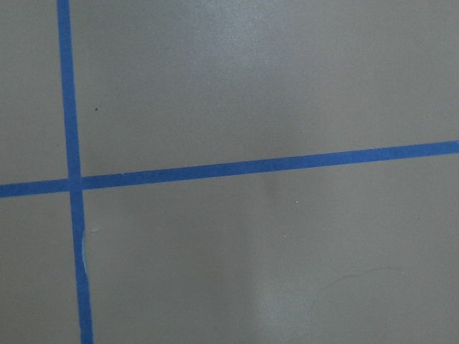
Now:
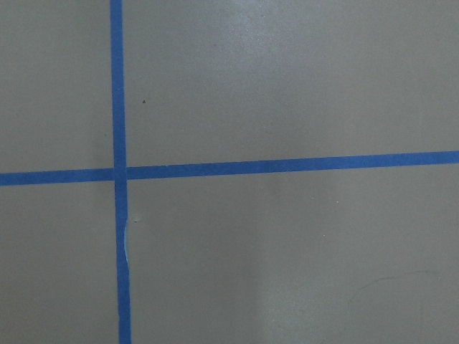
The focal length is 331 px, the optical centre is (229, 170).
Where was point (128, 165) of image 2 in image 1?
[82, 175]
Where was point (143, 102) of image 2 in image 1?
[96, 109]
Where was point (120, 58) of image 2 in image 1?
[69, 66]
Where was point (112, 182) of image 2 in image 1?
[67, 193]
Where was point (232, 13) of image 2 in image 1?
[183, 16]
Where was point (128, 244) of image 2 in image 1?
[86, 255]
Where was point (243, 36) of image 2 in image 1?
[195, 38]
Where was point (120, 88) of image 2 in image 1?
[71, 96]
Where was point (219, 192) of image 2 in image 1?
[177, 198]
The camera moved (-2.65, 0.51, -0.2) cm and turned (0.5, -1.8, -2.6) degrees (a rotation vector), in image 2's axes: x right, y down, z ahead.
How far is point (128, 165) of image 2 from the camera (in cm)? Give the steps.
In image 1: (82, 175)
Lens distortion: small
Corrected for the turn = (82, 175) rotated by (-0.5, 1.8, 2.6) degrees = (94, 171)
Disparity in x = 94 − 128 = -34 px
Pixels from centre = 94 − 229 = -135 px
Depth = (focal length × move right − pixels from centre × move ahead) ÷ disparity = (331 × (-2.65) − (-135) × (-0.2)) ÷ (-34) = (-877.15 − 27) ÷ (-34) = -904.15 ÷ (-34) = 26.6 cm
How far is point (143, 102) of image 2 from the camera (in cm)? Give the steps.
In image 1: (96, 109)
Lens distortion: small
Corrected for the turn = (96, 109) rotated by (-0.5, 1.8, 2.6) degrees = (111, 107)
Disparity in x = 111 − 143 = -32 px
Pixels from centre = 111 − 229 = -118 px
Depth = (focal length × move right − pixels from centre × move ahead) ÷ disparity = (331 × (-2.65) − (-118) × (-0.2)) ÷ (-32) = (-877.15 − 23.6) ÷ (-32) = -900.75 ÷ (-32) = 28.1 cm
